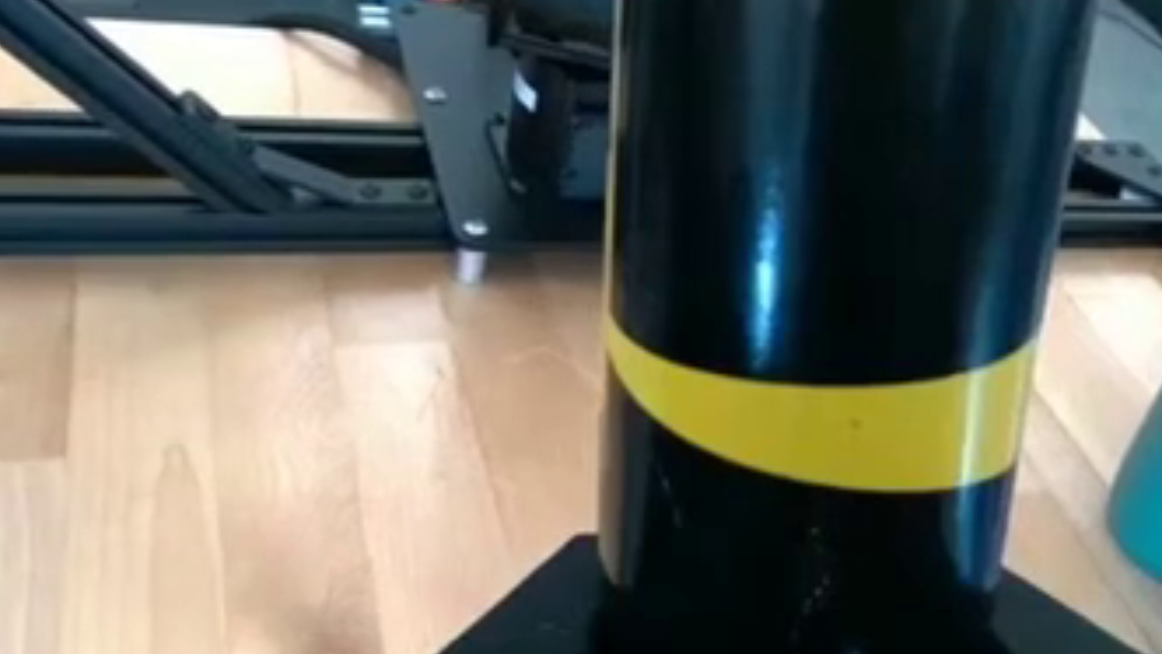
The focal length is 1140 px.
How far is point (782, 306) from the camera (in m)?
0.075
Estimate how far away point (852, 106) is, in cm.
7.0
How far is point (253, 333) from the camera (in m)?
0.443
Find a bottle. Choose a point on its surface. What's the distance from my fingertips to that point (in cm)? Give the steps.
Where the fingertips would meet: at (776, 590), depth ≈ 10.9 cm
Bottle: at (845, 299), depth ≈ 7.4 cm
Forward = object depth - fingertip depth = 7.4 - 10.9 = -3.5 cm
Right of the fingertips ≈ 0.1 cm
Down from the fingertips ≈ -2.5 cm
Total distance = √(forward² + right² + down²) = √((-3.5)² + 0.1² + (-2.5)²) = 4.3 cm
